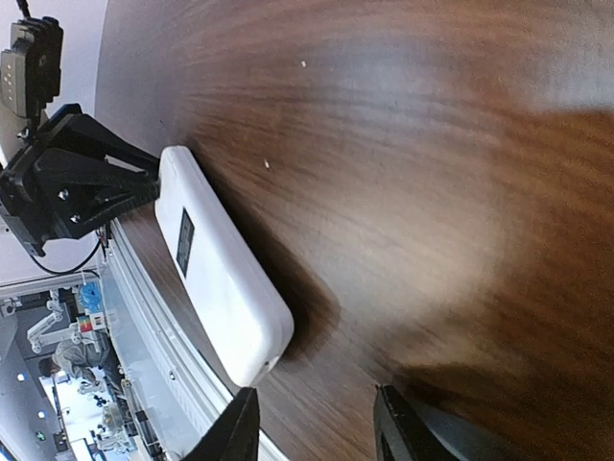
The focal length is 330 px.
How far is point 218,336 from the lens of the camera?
139 millimetres

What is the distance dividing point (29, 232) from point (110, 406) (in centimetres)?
373.1

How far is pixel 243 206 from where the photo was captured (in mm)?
145

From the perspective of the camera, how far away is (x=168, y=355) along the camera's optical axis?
298mm

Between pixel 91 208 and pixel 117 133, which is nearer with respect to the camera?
pixel 91 208

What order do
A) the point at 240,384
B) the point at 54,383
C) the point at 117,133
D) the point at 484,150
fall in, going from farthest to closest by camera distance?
1. the point at 54,383
2. the point at 117,133
3. the point at 240,384
4. the point at 484,150

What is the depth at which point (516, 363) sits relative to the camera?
6.6 centimetres

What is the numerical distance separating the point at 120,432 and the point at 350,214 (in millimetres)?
3469

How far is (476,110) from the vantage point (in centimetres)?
6.7

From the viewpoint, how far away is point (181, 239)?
0.159m

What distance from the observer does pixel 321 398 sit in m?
0.124

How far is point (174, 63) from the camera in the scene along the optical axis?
191mm

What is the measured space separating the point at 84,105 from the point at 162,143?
0.546 metres

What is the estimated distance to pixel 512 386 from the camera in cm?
6.7

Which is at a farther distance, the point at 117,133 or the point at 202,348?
the point at 117,133

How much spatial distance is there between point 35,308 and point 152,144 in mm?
1352

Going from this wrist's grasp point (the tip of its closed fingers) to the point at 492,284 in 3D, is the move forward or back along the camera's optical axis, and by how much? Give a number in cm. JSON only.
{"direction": "back", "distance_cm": 2.2}

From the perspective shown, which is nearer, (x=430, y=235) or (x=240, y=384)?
(x=430, y=235)

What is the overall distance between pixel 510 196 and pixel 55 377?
16.123 feet

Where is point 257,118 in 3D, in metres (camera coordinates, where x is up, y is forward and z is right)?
(0.045, 0.128, -0.022)

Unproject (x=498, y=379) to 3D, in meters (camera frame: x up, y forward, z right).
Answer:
(-0.040, 0.070, 0.049)

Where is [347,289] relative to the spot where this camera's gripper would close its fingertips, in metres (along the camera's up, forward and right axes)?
(0.035, 0.013, 0.010)

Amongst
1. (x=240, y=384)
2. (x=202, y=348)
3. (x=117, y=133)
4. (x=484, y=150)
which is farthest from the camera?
(x=117, y=133)

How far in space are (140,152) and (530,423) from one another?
9.04 inches

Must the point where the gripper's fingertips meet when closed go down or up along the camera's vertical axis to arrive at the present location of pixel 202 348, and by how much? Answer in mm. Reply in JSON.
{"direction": "down", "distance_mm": 32}

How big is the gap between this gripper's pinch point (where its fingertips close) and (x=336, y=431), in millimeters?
45

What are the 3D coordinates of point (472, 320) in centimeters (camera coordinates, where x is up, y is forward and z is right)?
(-2.4, 7.5, 4.2)
